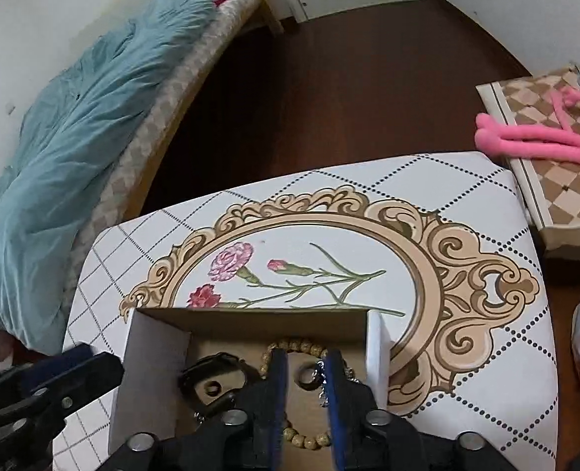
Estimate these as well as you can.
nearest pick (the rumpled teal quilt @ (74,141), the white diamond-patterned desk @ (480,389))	the white diamond-patterned desk
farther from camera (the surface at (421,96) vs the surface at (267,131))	the surface at (267,131)
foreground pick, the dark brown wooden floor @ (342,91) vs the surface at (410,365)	the surface at (410,365)
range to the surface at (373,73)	44.5 inches
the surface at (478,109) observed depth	32.9 inches
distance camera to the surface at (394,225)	9.3 inches
